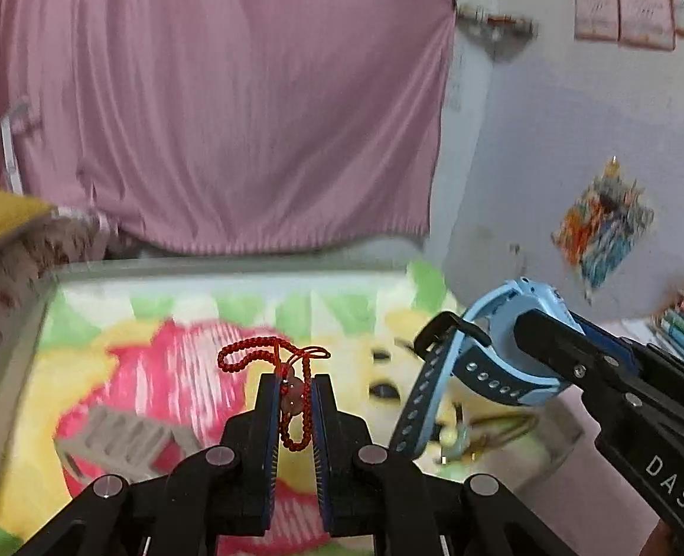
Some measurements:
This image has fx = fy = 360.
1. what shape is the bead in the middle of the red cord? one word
round
2. Depth-wise, the spot at pixel [204, 129] or the shallow tray at [5, 384]: which comes first?
the shallow tray at [5, 384]
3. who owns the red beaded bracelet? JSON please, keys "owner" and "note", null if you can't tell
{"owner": null, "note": "can't tell who owns it from a photo"}
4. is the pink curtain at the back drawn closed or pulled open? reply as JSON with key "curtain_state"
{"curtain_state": "closed"}
5. Depth estimate for the grey comb clip at [123, 441], please.
108 millimeters
